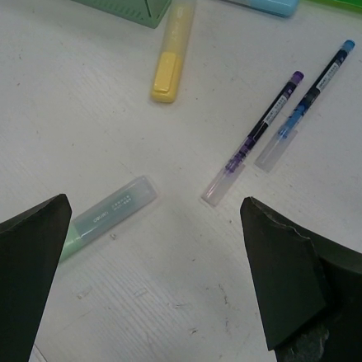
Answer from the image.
end effector lateral offset to the mint-green highlighter at (107, 216) (meters; count right as positive):
-0.047
gripper tip distance to the purple pen at (256, 135) (meters):
0.158
the blue pen at (309, 101) distance (gripper tips) (meters):
0.196
fingertips → the yellow highlighter at (172, 49) (meters):
0.201
the mint-green highlighter at (107, 216) camera distance (meters):
0.278
